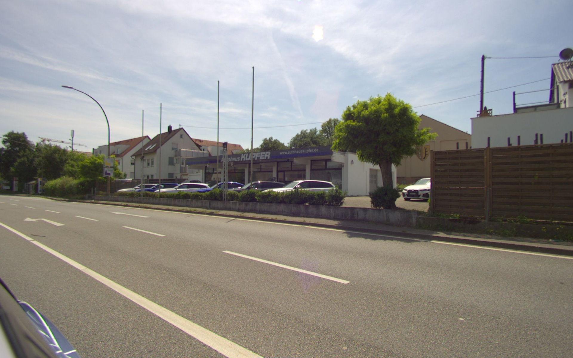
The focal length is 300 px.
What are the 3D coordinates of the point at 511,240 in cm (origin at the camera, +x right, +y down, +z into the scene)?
(493, 131, 642)

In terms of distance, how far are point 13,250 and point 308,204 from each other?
8.83 m

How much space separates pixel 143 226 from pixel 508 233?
1074cm

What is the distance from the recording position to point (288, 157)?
25.7 m

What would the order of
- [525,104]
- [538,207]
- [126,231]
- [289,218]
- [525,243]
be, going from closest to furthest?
[525,243] → [538,207] → [126,231] → [289,218] → [525,104]

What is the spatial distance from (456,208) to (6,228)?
14807mm

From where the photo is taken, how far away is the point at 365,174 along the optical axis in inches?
1068

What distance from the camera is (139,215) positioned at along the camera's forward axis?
14810mm

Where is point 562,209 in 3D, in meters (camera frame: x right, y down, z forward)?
(6.35, 0.70, 6.74)

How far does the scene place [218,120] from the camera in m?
17.4

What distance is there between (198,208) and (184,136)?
137ft

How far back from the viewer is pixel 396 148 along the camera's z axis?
9.83 meters

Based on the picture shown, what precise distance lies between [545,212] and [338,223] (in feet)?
17.0

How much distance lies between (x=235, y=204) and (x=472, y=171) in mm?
10269

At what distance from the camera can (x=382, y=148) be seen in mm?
10271

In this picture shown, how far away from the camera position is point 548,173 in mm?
6916

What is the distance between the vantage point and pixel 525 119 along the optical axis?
16.1 m

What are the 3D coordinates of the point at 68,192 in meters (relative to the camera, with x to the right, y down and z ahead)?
(-24.62, 1.62, 34.37)

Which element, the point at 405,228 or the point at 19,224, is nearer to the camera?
the point at 405,228

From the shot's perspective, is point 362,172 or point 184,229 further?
point 362,172

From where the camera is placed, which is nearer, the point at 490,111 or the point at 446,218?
the point at 446,218

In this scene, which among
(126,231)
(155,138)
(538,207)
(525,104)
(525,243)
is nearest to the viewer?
(525,243)

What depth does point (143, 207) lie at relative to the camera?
62.1 feet
